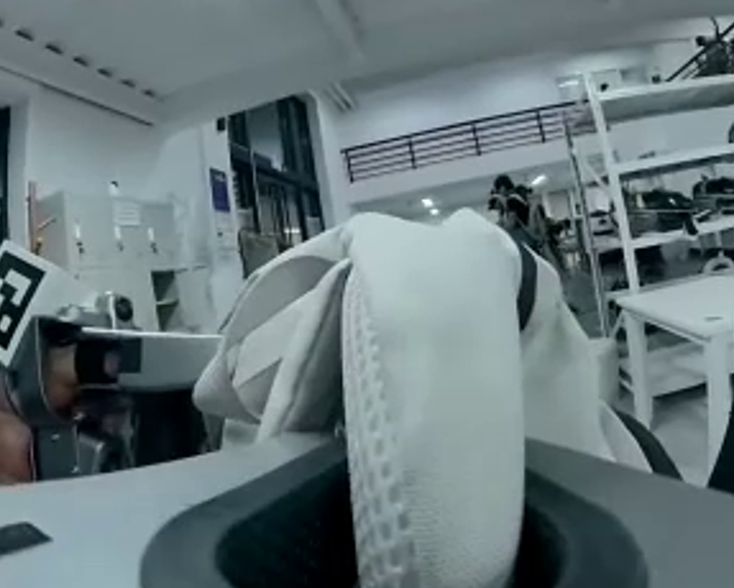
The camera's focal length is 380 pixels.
- From where this photo was taken, how far away is the surface at (98, 113)?
a: 3.79 m
b: 2.50 m
- b
- From this vantage point, how far off is the surface at (246, 264)?
a: 2.86 m
b: 4.37 m
- b
- Compute the depth of the surface at (438, 16) in camera coordinates.
a: 1.15 m
b: 2.39 m
c: 4.95 m
d: 0.55 m
- b
